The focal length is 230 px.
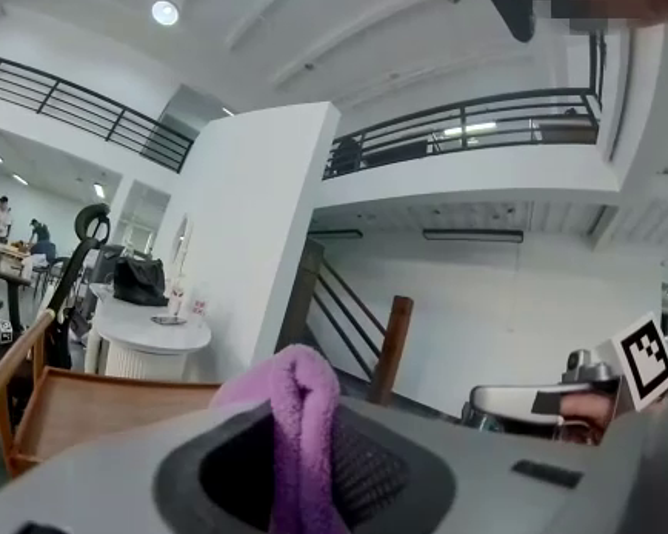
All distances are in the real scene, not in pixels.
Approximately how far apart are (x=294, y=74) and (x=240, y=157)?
4.174 metres

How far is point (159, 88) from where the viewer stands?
3139 mm

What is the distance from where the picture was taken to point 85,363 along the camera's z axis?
783 mm

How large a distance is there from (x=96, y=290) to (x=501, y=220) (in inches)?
149.54

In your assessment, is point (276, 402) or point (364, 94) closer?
point (276, 402)

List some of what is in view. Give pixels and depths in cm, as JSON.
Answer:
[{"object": "cloth", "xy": [307, 485], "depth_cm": 7.1}, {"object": "cart", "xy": [103, 414], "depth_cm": 25.4}]

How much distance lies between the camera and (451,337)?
9.171 ft

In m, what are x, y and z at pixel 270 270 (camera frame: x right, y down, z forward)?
(-0.262, 0.011, 0.932)

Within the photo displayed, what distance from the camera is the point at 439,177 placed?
2.160 meters

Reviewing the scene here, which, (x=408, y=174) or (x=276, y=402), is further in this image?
(x=408, y=174)

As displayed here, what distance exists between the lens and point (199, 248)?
1598 mm

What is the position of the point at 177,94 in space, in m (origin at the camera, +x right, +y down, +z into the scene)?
(-3.116, -3.763, 3.646)

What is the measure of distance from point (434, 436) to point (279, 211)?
1054 millimetres

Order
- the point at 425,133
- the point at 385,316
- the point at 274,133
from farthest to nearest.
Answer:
1. the point at 385,316
2. the point at 425,133
3. the point at 274,133

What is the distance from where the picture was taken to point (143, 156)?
311.0 cm

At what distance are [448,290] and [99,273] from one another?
4261 mm

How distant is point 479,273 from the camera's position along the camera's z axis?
9.366 ft

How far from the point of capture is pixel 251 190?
130.0cm
